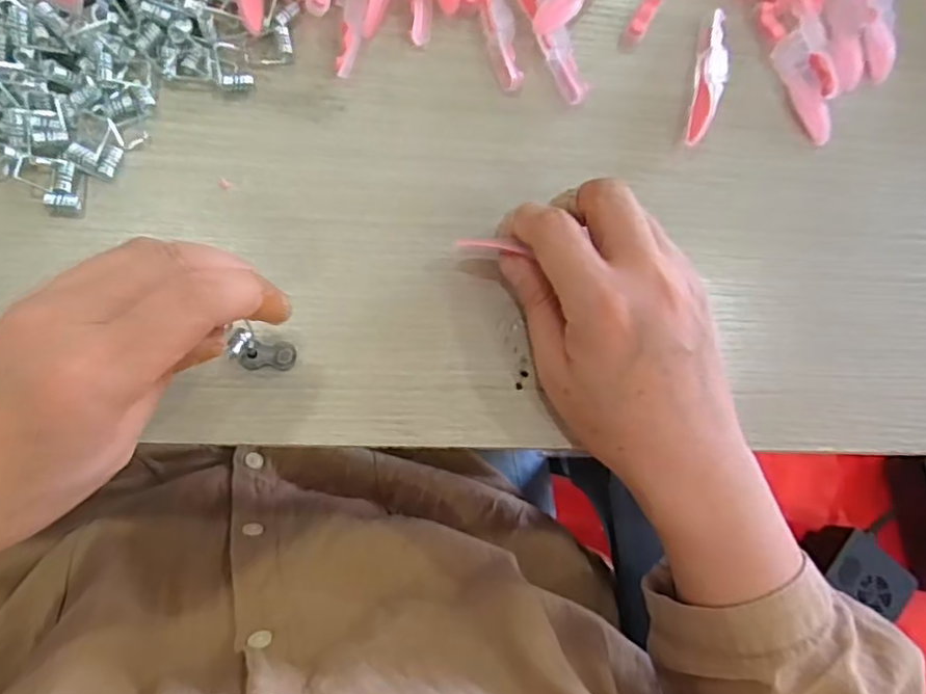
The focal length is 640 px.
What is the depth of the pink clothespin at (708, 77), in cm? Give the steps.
Edges: (718, 8), (694, 147)
Physical size ≈ 7.0 cm
Apparent size = √((718 − 694)² + (147 − 8)²) = 141 px
Distance from the camera = focal length × physical size ÷ apparent size = 640 × 7.0 ÷ 141 = 31.8 cm
